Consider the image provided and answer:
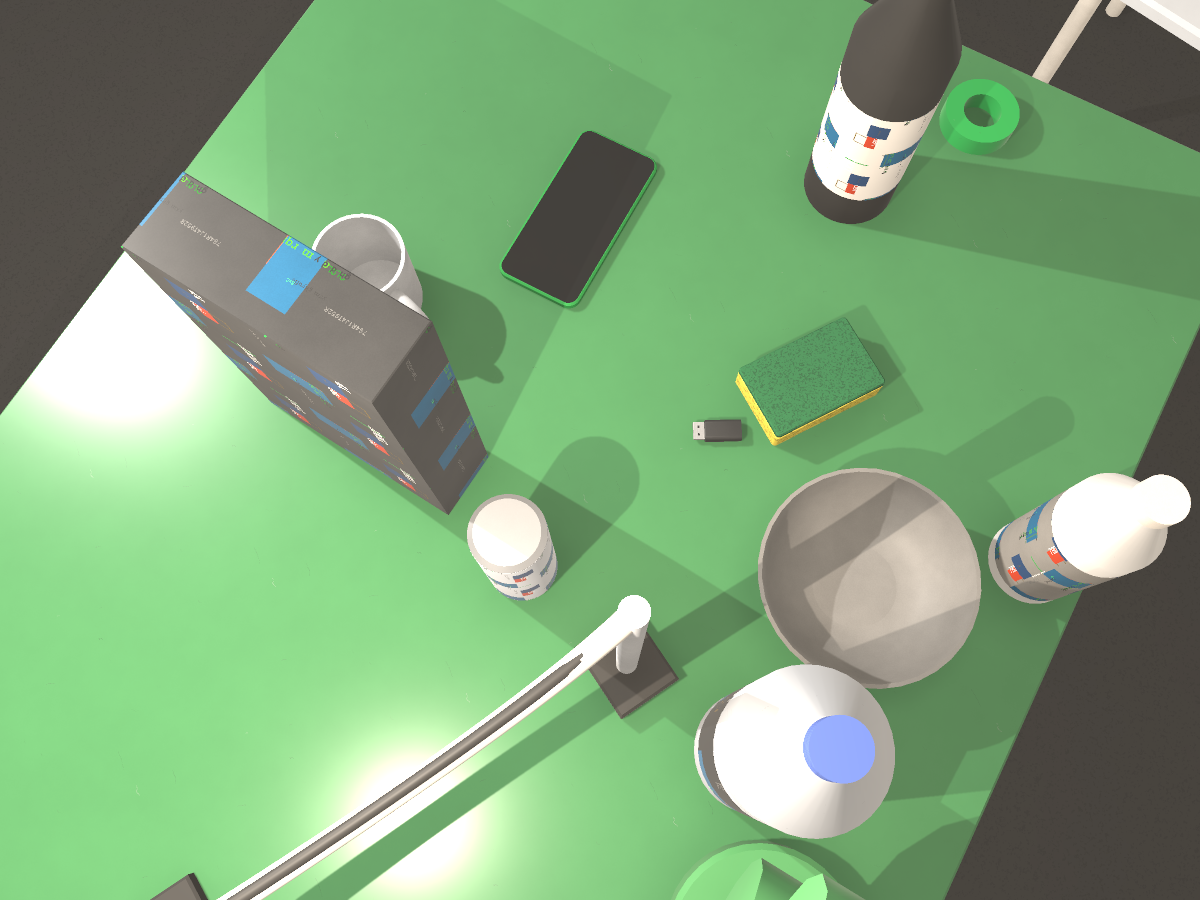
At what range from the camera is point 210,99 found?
6.449 ft

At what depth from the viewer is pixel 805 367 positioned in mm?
830

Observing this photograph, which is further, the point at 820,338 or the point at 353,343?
the point at 820,338

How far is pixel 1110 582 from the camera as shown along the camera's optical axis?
5.572 ft

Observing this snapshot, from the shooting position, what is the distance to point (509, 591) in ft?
2.507

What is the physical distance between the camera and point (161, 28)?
201.0 cm

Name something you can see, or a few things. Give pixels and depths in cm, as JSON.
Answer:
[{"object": "bottle", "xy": [798, 751], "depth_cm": 50.1}, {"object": "can", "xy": [513, 546], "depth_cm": 68.6}]

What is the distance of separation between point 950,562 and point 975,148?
14.40 inches

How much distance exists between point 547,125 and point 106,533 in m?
0.497

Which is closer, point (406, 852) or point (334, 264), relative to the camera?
point (334, 264)

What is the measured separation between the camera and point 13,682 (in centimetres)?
79.8

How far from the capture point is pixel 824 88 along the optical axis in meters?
0.932

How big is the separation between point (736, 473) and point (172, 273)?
0.441 meters

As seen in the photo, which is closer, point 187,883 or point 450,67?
point 187,883

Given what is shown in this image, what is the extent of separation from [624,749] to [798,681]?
0.267m

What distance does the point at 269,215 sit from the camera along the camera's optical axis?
904mm

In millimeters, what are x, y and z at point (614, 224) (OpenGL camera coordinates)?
(12, 189, -889)

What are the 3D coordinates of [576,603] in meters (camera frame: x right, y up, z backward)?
(-0.018, -0.117, -0.809)
